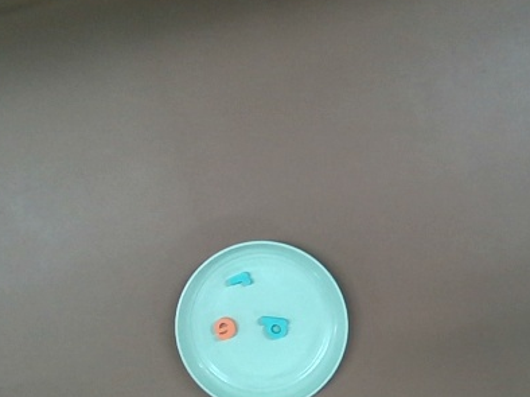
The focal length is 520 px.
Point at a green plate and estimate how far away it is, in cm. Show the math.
Pixel: (272, 380)
Opposite edges: (175, 327), (347, 327)
Apparent size = 347 - 175 = 172 px
Real size ≈ 20.0 cm
Distance = focal length * real size / apparent size = 520 * 20.0 / 172 = 60.5 cm
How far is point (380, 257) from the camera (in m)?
0.626
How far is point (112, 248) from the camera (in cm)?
62.0
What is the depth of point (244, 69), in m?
0.615
